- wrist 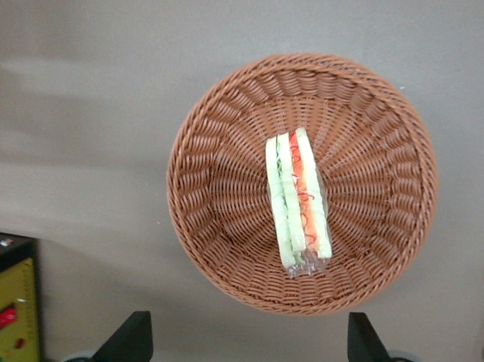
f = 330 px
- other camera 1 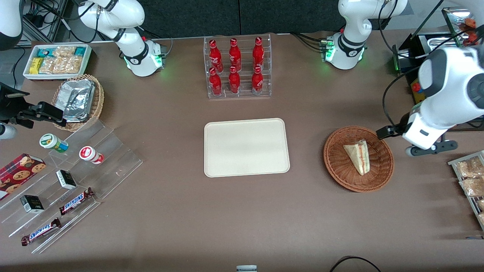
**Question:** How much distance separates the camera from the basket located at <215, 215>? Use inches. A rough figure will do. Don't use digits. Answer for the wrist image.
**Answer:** seventeen inches

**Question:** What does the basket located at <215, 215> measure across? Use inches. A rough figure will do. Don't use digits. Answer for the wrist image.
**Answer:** eleven inches

